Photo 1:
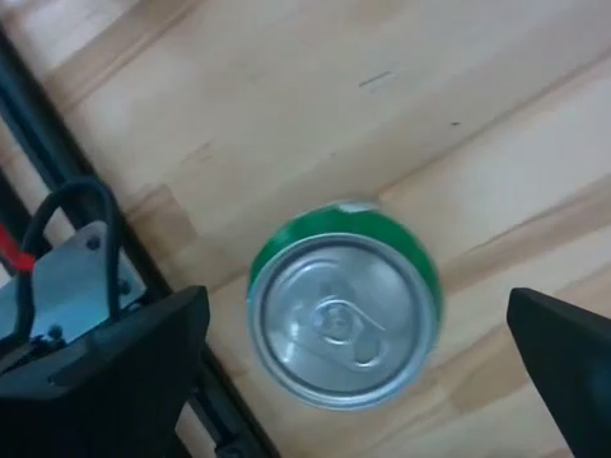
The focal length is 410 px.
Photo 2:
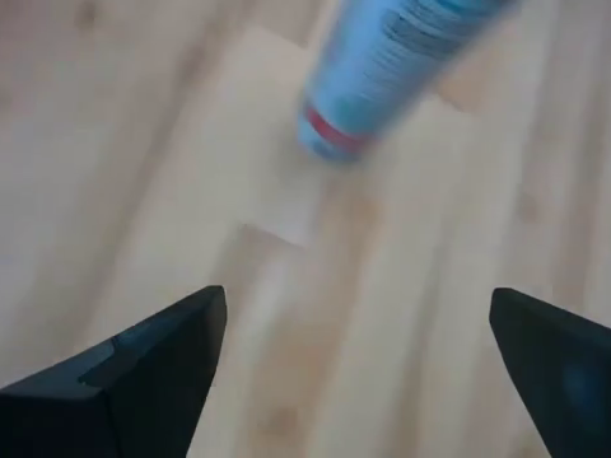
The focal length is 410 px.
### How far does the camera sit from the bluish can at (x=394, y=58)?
approx. 161 mm

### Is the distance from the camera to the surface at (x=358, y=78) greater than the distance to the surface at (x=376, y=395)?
no

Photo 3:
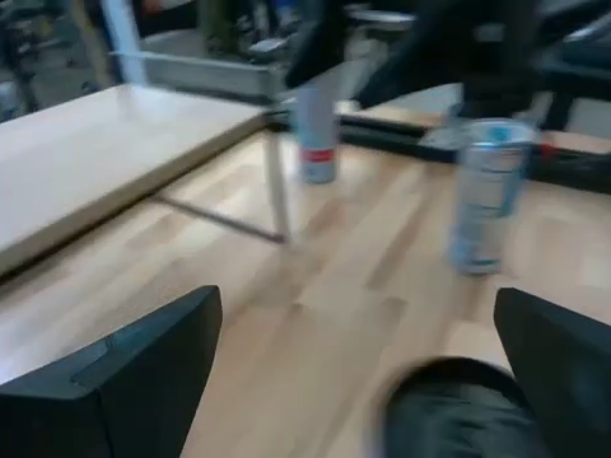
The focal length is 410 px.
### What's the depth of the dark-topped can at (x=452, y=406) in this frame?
approx. 273 mm

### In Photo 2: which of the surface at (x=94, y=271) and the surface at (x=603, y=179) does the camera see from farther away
the surface at (x=603, y=179)

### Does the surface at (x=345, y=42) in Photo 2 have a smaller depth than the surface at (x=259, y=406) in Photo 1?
yes

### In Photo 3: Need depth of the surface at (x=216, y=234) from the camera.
approx. 468 mm

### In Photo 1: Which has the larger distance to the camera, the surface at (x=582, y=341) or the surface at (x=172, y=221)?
the surface at (x=172, y=221)

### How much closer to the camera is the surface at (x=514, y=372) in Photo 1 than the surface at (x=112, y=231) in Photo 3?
249 mm

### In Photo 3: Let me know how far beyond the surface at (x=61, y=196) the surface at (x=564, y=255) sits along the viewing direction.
approx. 143 mm

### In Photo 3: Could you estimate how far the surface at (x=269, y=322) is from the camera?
approx. 356 mm

